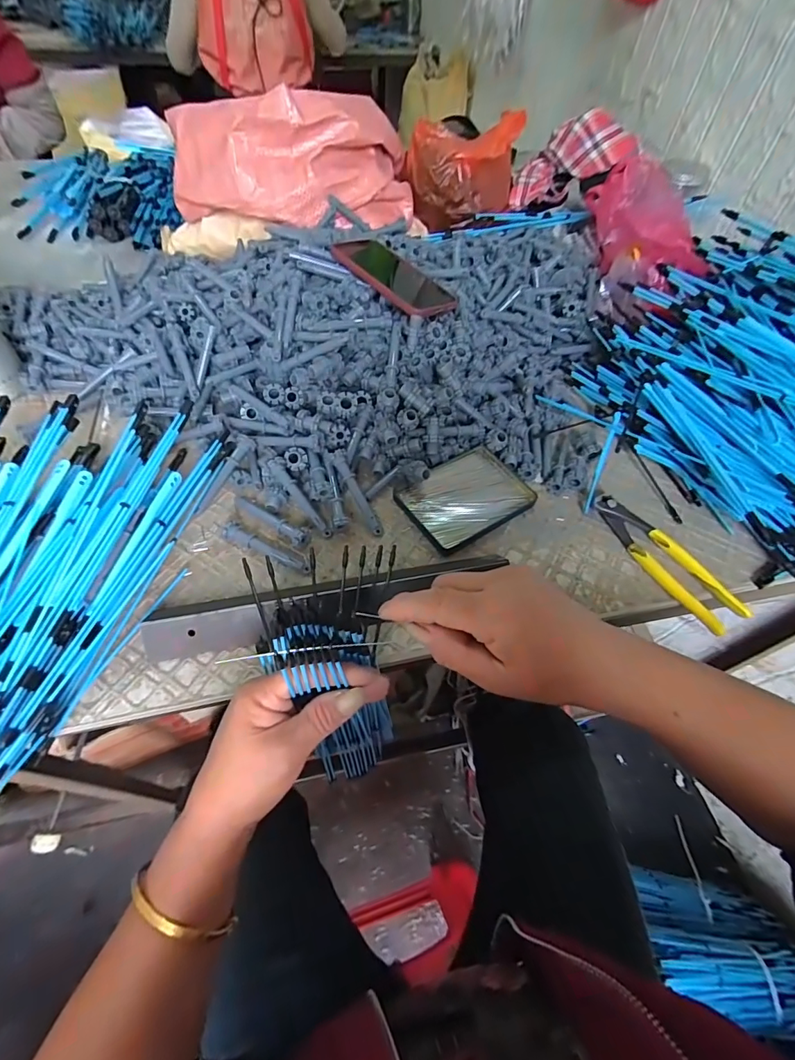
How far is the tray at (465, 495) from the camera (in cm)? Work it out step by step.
Edges: (416, 528), (511, 470)
Physical span parallel to the image plane ≈ 11.8 cm
Apparent span = √((511 - 416)² + (528 - 470)²) = 111 px
Focal length ≈ 440 px
Depth = focal length · physical span / apparent span = 440 · 11.8 / 111 = 46.8 cm
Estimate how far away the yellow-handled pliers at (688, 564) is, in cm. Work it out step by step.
Edges: (607, 494), (741, 617)
Physical span parallel to the image plane ≈ 17.6 cm
Apparent span = √((741 - 607)² + (617 - 494)²) = 182 px
Depth = focal length · physical span / apparent span = 440 · 17.6 / 182 = 42.5 cm
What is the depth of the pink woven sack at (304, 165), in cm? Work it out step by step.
Edges: (175, 153), (404, 159)
Physical span parallel to the image plane ≈ 32.5 cm
Apparent span = √((404 - 175)² + (159 - 153)²) = 229 px
Depth = focal length · physical span / apparent span = 440 · 32.5 / 229 = 62.4 cm
